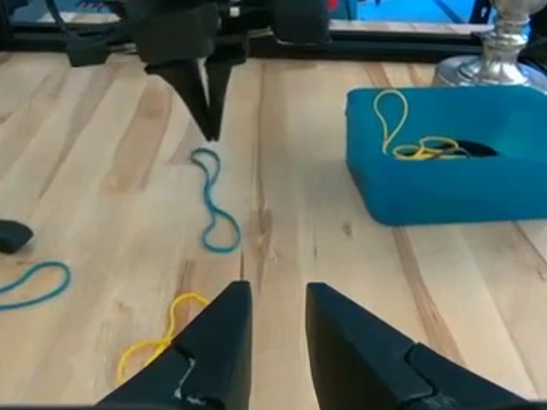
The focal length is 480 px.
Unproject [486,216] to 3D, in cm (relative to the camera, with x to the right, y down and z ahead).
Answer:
(17.3, 1.0, 40.7)

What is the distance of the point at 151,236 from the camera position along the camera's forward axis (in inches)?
14.75

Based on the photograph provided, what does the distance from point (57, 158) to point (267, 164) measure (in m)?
0.202

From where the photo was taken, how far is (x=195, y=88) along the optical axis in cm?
36.3

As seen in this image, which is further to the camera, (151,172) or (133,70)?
(133,70)

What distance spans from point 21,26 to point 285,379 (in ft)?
2.141

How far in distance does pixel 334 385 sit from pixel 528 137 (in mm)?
455

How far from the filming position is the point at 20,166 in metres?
0.445

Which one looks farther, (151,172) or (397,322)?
(151,172)

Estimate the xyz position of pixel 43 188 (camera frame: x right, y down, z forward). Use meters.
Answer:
(-0.203, -0.015, 0.418)

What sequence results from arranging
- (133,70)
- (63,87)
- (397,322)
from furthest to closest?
(133,70), (63,87), (397,322)

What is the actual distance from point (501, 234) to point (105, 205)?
32.6 centimetres

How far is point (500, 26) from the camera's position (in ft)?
1.784

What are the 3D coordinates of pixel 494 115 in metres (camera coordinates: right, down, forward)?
(0.211, -0.086, 0.483)

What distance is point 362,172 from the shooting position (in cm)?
41.2

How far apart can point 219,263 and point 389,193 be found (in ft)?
0.464

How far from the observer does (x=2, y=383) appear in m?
0.264

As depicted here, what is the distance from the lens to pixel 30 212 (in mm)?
390

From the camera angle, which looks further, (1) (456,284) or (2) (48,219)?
(2) (48,219)

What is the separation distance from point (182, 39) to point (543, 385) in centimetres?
29.7

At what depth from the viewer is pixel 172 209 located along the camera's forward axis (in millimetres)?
403

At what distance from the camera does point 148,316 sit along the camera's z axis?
1.021 feet

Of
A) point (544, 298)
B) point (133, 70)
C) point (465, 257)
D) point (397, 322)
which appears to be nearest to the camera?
point (397, 322)
